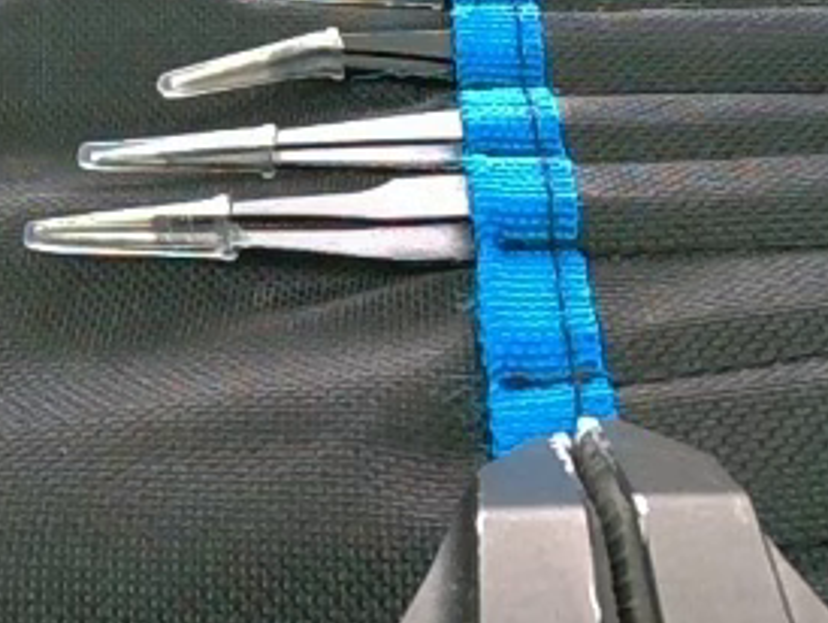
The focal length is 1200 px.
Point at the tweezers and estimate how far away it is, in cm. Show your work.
Location: (330, 55)
Edges: (178, 68), (452, 50)
Size in pixels = sqrt((452 - 178)^2 + (68 - 50)^2) = 275 px
Physical size: about 3.9 cm
Distance = focal length * physical size / size in pixels = 1200 * 3.9 / 275 = 17.0 cm
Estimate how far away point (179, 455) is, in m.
0.118
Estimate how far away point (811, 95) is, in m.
0.165
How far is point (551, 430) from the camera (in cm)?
11.8
